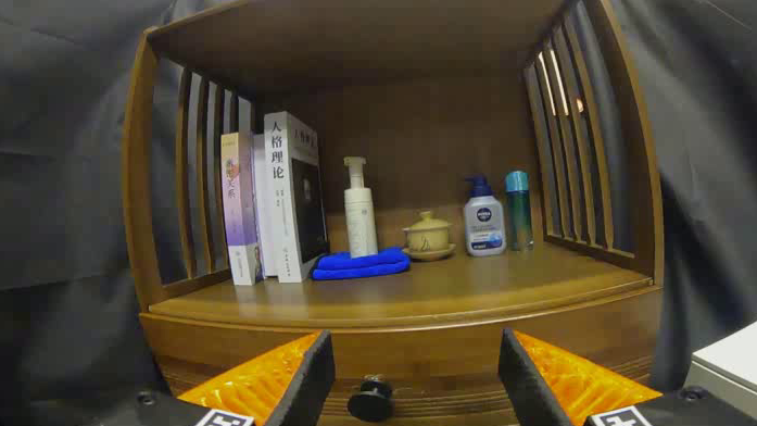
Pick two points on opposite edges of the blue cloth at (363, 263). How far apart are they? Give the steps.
True span ≈ 12.9 cm
Edge pixels: (314, 268), (410, 259)
Span in pixels = sqrt((410 - 314)^2 + (268 - 259)^2) = 96 px
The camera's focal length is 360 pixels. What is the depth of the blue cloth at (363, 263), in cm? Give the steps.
Depth = focal length * true span / span in pixels = 360 * 12.9 / 96 = 48.4 cm
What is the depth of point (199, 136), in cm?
43.5
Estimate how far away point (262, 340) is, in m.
0.265
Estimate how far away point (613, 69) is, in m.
0.287
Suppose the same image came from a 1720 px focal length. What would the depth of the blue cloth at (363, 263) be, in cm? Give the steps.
Depth = focal length * true span / span in pixels = 1720 * 12.9 / 96 = 231.1 cm
